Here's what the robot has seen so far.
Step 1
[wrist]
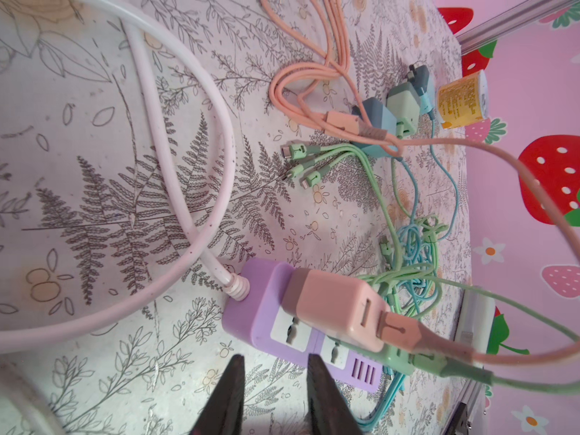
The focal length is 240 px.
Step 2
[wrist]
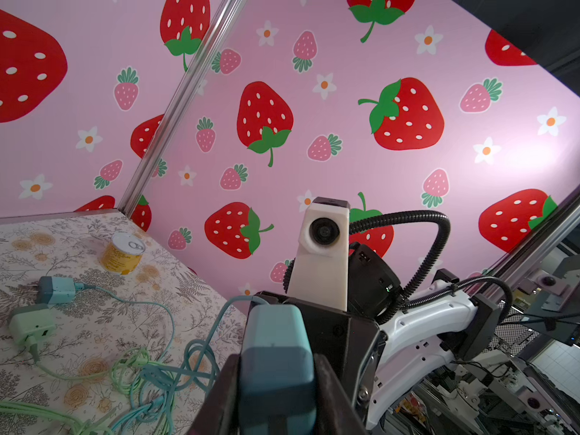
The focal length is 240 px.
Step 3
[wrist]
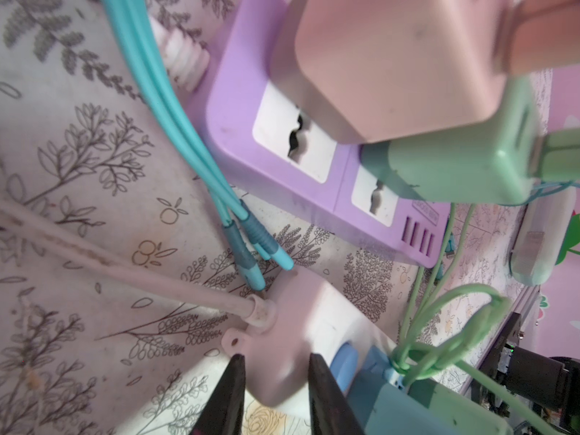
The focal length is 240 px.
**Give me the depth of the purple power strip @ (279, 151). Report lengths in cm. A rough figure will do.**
It's about 8 cm away.

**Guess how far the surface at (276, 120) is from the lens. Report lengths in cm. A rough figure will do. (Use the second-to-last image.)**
It's about 72 cm away.

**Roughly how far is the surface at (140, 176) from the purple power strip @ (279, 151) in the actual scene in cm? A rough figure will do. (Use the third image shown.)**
5 cm

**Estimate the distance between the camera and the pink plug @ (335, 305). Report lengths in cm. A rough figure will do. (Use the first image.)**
The depth is 12 cm.

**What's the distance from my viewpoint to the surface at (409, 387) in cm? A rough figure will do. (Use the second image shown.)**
Depth: 44 cm.

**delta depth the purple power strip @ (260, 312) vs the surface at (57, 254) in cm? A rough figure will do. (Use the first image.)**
The gap is 3 cm.

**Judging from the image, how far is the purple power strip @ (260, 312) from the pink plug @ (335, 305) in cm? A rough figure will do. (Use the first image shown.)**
Straight line: 4 cm.

